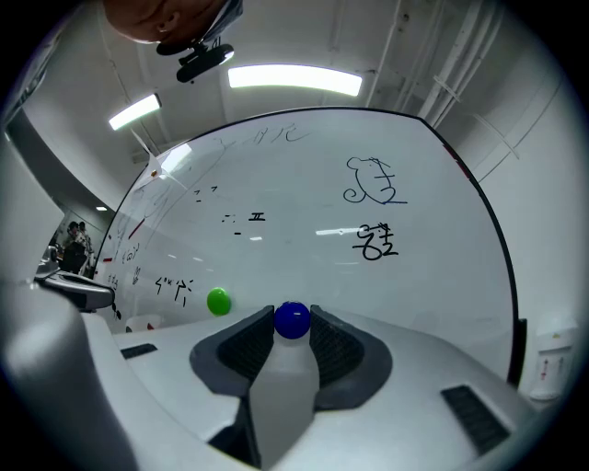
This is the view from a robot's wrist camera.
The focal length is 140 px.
<question>camera to the spot at (330,237) distance pls</question>
<answer>0.152 m</answer>
<question>Using depth, how far is the spot at (328,223) from the spot at (205,216)?</question>
<answer>0.186 m</answer>
<question>By what amount is the spot at (357,121) deeper than the spot at (328,223)?</question>
<answer>0.104 m</answer>
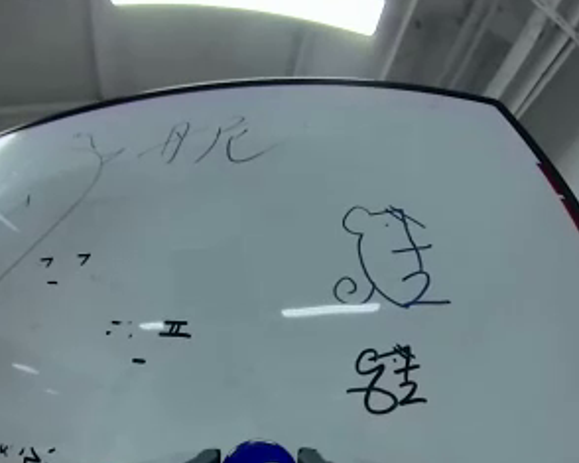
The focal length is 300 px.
<question>camera to the spot at (272,318) distance pls</question>
<answer>0.198 m</answer>
<question>Using depth, how far is the spot at (164,172) from the spot at (257,312)?</question>
<answer>0.198 m</answer>
<question>By what amount is the spot at (351,64) deeper than the spot at (467,180)?</question>
<answer>1.657 m</answer>
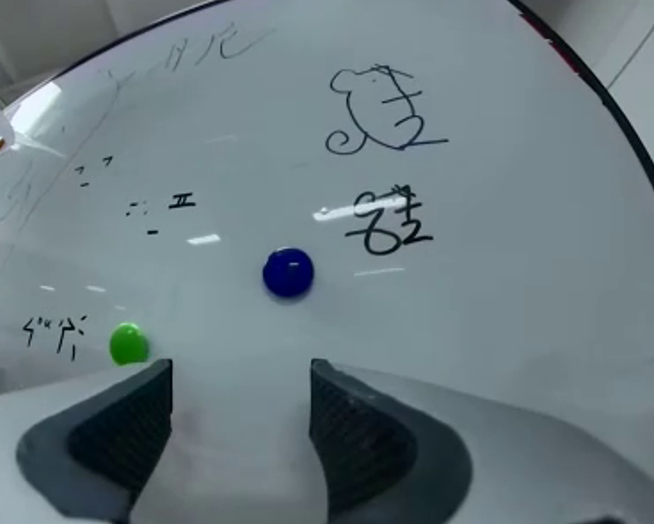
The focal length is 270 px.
<question>camera to the spot at (370,64) distance pls</question>
<answer>0.217 m</answer>
<question>Using depth, how far is the spot at (370,64) from the spot at (178,80)?</question>
<answer>0.210 m</answer>
<question>By what amount is the spot at (361,16) deeper than the spot at (191,251)?</question>
<answer>0.079 m</answer>
